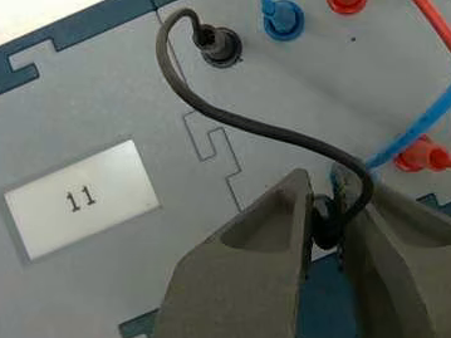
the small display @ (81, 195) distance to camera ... 18.5 cm
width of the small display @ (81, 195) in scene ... 2.6 cm
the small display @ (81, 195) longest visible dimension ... 5.0 cm
